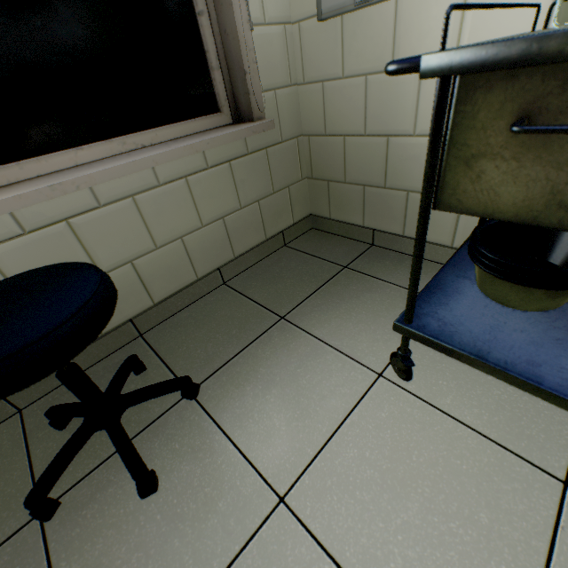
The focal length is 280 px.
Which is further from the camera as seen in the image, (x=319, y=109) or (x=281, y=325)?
(x=319, y=109)

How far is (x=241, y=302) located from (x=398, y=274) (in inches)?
32.4

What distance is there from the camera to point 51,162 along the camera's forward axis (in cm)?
104

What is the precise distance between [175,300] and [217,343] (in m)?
0.36

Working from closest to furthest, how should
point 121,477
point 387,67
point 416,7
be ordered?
point 387,67
point 121,477
point 416,7

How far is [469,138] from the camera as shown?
0.52 metres

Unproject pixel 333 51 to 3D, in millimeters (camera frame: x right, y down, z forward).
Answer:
(232, -1093, 1337)

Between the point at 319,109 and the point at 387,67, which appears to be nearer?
the point at 387,67

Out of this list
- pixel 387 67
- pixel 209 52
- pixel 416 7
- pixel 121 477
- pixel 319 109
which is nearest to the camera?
pixel 387 67

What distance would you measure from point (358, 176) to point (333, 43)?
2.00ft

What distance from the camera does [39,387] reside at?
114 cm

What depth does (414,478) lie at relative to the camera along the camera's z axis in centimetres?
75

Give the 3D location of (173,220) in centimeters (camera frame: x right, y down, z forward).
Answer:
(-51, -30, 132)

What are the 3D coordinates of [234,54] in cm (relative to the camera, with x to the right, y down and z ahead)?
(-22, -104, 129)

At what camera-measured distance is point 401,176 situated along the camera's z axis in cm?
141

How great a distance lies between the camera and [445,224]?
4.52ft

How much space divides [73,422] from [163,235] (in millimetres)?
811

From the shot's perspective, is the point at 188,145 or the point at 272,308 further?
the point at 272,308

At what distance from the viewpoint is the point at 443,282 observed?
3.13ft

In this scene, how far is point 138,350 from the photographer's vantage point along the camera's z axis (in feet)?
4.27

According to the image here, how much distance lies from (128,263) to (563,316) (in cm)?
153

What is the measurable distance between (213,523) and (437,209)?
95 centimetres

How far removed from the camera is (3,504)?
86 centimetres
